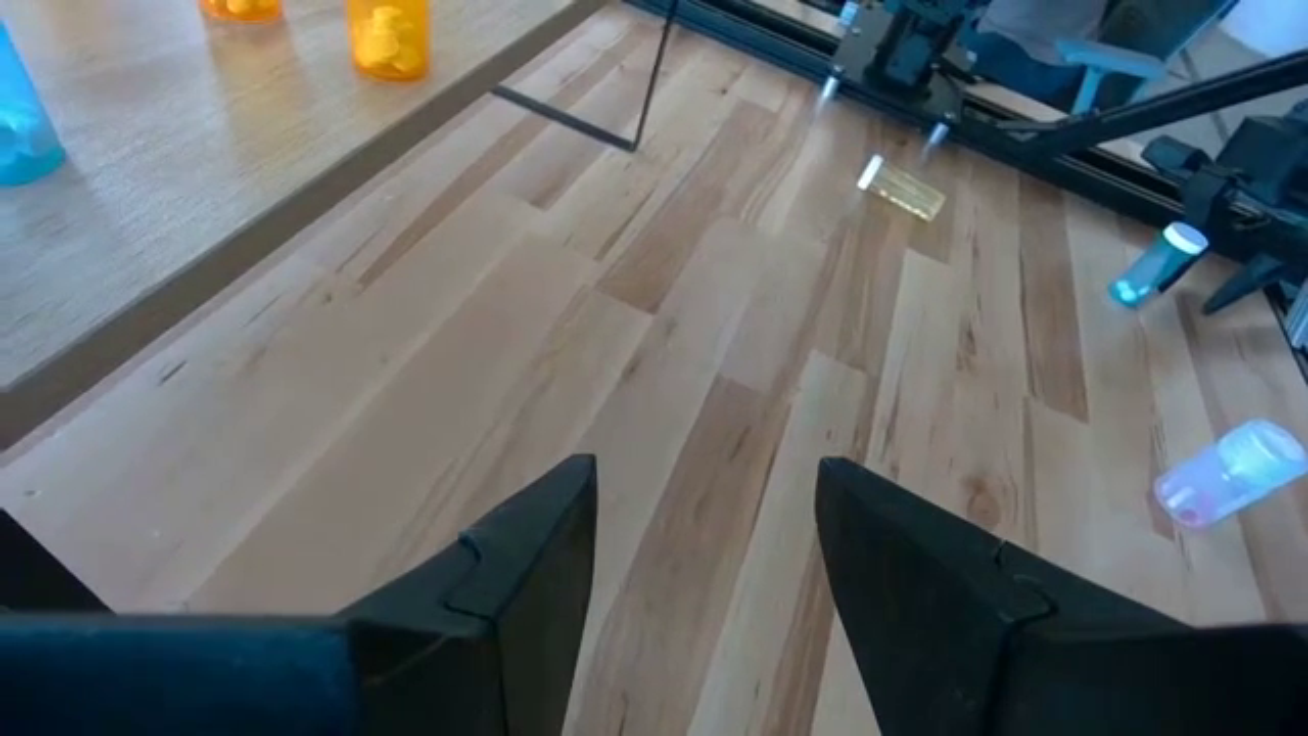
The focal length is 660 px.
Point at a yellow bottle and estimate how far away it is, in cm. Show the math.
Location: (383, 50)
Edge pixels: (350, 39), (428, 39)
Size in pixels = 428 - 350 = 78 px
Physical size ≈ 2.2 cm
Depth = focal length · physical size / size in pixels = 660 · 2.2 / 78 = 18.6 cm
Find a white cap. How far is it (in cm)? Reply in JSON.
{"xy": [1182, 236], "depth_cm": 46.6}
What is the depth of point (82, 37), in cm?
17.9
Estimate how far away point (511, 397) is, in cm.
31.9
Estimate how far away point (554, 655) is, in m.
0.08
